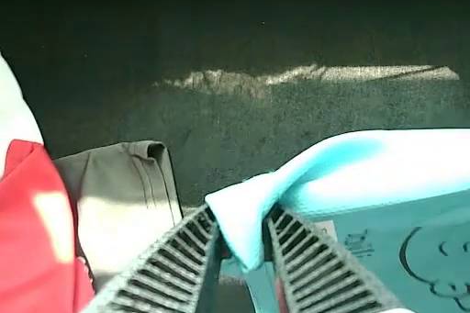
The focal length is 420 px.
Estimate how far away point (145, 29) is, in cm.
36.1
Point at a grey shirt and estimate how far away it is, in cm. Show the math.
Position in the image: (120, 199)
Opposite edges: (77, 224), (177, 198)
Span in pixels = √((177 - 77)² + (224 - 198)²) = 103 px
Physical span ≈ 7.3 cm
Distance = focal length · physical span / span in pixels = 420 · 7.3 / 103 = 29.8 cm
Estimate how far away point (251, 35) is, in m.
0.357
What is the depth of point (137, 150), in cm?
32.0
